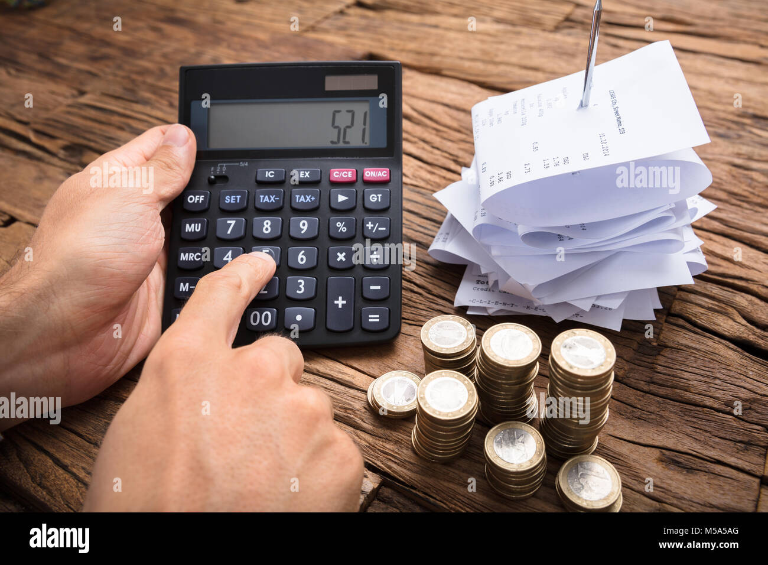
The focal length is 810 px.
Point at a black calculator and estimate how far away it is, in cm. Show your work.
Location: (296, 195)
Edges: (273, 64), (322, 345)
Apparent size = √((322 − 273)² + (345 − 64)²) = 285 px
True size ≈ 13.4 cm
Distance from the camera = focal length × true size / apparent size = 810 × 13.4 / 285 = 38.1 cm
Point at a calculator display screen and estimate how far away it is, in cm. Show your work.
Location: (296, 124)
Edges: (207, 125), (384, 122)
Apparent size = √((384 − 207)² + (125 − 122)²) = 177 px
True size ≈ 8.6 cm
Distance from the camera = focal length × true size / apparent size = 810 × 8.6 / 177 = 39.4 cm
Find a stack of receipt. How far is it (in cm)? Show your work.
Location: (581, 196)
Edges: (468, 309), (690, 90)
Apparent size = √((690 − 468)² + (309 − 90)²) = 312 px
True size ≈ 13.5 cm
Distance from the camera = focal length × true size / apparent size = 810 × 13.5 / 312 = 35.0 cm
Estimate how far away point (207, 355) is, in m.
0.300
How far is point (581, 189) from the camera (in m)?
0.344
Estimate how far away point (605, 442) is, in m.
0.325
